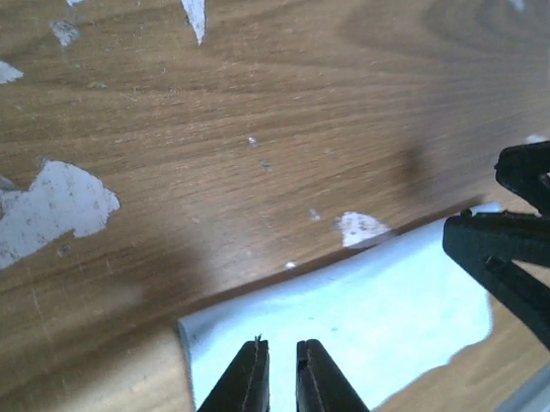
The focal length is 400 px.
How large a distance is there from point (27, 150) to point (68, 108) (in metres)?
0.012

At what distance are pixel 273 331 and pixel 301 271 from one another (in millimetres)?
21

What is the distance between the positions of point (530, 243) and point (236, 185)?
78 millimetres

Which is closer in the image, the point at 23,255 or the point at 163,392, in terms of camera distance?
the point at 23,255

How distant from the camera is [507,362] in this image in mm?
209

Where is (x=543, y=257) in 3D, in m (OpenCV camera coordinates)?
(0.067, 0.013, 0.097)

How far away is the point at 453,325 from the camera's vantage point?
17.5 centimetres

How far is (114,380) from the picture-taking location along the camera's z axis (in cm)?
10.2

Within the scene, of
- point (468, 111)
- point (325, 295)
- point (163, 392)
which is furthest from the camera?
point (468, 111)

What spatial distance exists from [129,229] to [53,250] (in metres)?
0.017

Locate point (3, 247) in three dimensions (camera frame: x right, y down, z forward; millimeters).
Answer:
(-59, 9, 86)

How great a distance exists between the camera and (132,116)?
95mm

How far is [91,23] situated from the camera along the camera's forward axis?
88mm

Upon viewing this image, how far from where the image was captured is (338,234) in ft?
0.437

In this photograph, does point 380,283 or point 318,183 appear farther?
point 380,283

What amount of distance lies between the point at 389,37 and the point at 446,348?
0.438ft

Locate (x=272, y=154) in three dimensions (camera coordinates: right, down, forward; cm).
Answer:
(-0.1, -1.5, 11.6)

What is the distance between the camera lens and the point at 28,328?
0.296 ft

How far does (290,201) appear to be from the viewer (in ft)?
0.399

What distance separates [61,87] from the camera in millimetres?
87

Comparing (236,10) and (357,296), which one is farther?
(357,296)

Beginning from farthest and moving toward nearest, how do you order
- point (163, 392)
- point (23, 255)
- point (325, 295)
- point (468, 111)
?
1. point (468, 111)
2. point (325, 295)
3. point (163, 392)
4. point (23, 255)

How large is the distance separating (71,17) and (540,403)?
1.039 feet
